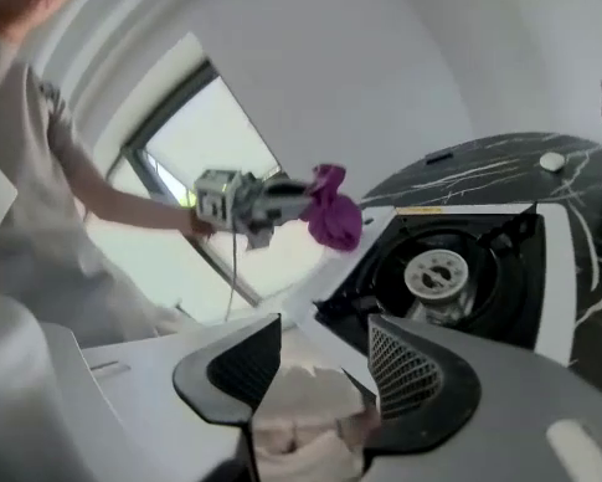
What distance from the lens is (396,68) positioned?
0.60 metres

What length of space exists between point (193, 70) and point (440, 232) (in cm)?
138.0

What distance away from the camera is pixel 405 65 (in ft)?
1.93

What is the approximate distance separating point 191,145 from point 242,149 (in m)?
0.38

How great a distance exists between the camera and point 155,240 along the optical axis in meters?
1.36

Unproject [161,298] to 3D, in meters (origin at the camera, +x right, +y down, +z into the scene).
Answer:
(-1.482, 0.627, 1.763)

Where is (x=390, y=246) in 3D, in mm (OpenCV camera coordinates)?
(125, 9, 245)

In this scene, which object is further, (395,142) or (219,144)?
(219,144)

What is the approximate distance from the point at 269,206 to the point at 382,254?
17.5 cm

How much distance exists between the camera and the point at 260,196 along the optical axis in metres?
0.29

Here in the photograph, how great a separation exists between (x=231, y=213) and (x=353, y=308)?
0.21 meters

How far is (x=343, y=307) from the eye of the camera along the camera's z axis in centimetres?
21.3

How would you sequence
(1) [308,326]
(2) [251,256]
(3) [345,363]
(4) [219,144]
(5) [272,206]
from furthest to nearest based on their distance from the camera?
(2) [251,256] > (4) [219,144] > (5) [272,206] > (1) [308,326] > (3) [345,363]

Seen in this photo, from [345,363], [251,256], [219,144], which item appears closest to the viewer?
[345,363]

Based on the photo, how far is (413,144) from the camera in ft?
2.49

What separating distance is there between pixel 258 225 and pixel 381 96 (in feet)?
2.81

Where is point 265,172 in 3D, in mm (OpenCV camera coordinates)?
(-251, -464, 1219)

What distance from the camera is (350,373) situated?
149 millimetres

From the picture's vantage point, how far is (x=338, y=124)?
75.1 cm

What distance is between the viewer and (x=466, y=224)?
18.1 centimetres

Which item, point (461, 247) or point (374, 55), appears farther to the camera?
point (374, 55)

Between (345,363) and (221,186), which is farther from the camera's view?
(221,186)

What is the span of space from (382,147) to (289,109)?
1.556 feet
